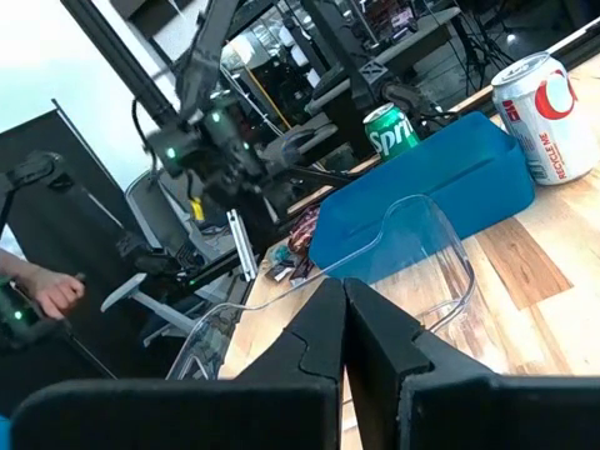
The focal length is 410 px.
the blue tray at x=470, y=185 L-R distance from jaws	15.0 cm to the right
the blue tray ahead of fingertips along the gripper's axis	29.9 cm
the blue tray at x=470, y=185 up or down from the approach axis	down
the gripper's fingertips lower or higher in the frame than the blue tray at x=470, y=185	lower
